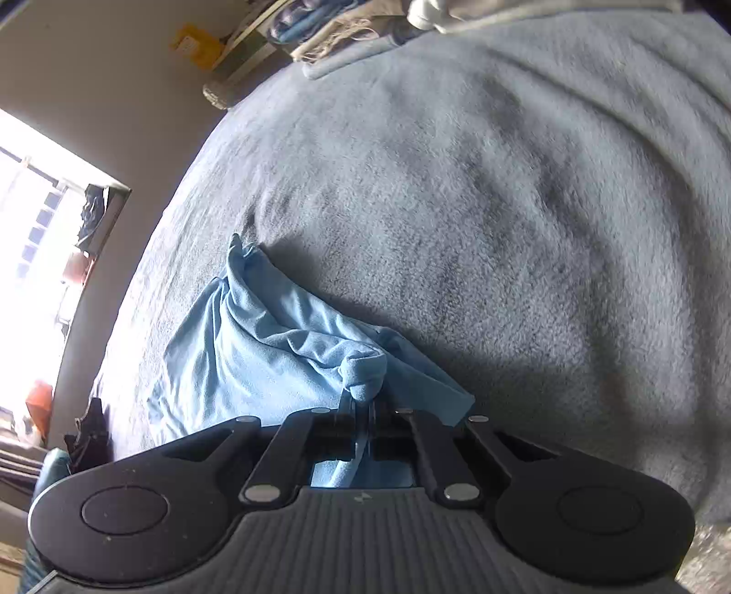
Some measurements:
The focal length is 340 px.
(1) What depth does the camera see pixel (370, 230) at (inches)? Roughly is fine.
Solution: 9 inches
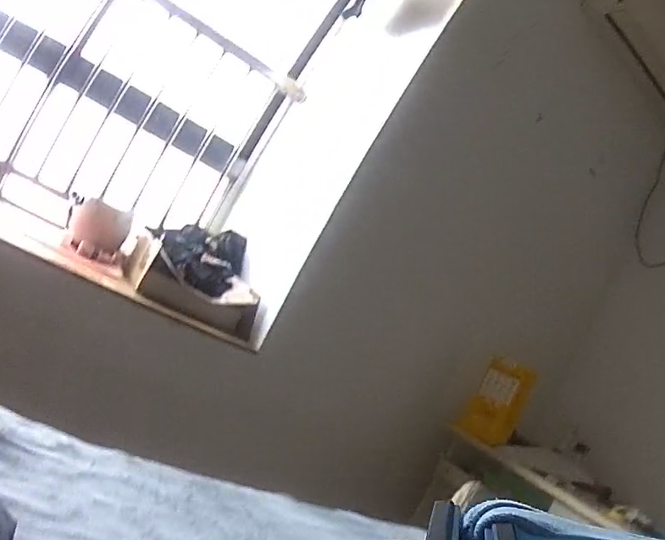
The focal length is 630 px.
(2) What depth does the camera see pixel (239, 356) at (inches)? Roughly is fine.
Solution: 65 inches
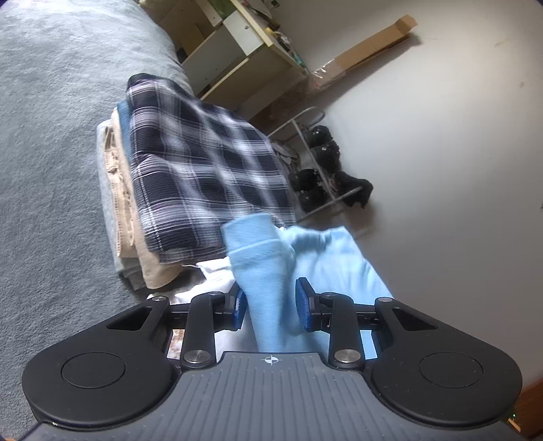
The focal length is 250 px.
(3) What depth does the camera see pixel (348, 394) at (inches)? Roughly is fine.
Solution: 2 inches
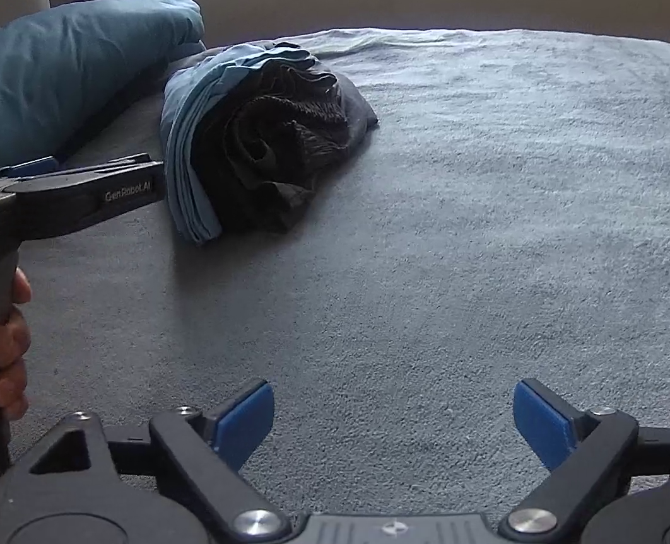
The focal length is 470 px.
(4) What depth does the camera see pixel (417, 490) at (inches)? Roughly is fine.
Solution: 7 inches
